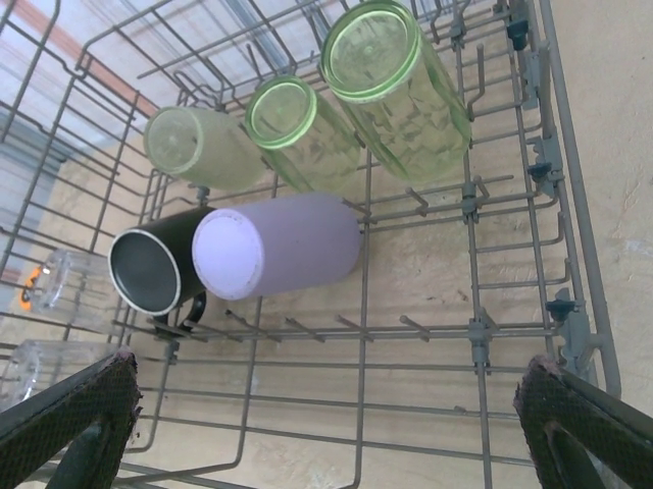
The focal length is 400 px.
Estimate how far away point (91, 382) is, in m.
0.080
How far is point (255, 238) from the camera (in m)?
0.250
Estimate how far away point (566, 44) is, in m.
0.372
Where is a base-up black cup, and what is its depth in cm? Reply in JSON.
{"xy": [150, 259], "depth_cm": 34.5}
